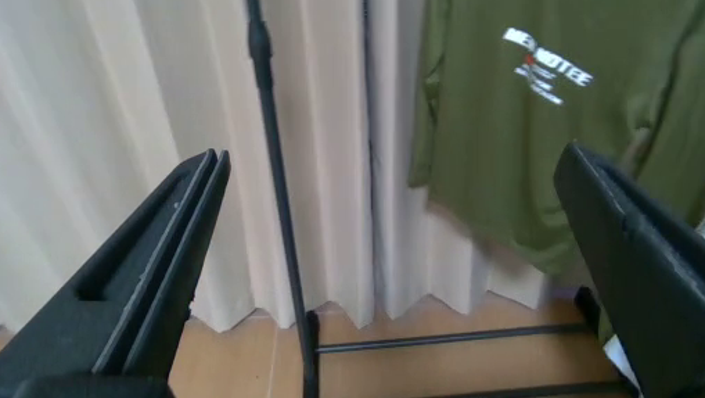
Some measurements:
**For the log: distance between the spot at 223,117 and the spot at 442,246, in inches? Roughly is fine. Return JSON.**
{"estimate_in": 24}

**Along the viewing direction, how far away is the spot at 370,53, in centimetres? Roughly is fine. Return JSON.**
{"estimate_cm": 85}

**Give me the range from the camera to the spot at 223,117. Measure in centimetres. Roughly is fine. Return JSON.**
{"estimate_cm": 97}

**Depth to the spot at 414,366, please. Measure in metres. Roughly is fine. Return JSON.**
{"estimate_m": 1.17}

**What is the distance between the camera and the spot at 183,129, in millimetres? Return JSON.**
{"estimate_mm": 928}

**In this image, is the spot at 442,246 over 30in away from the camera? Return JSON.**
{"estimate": true}

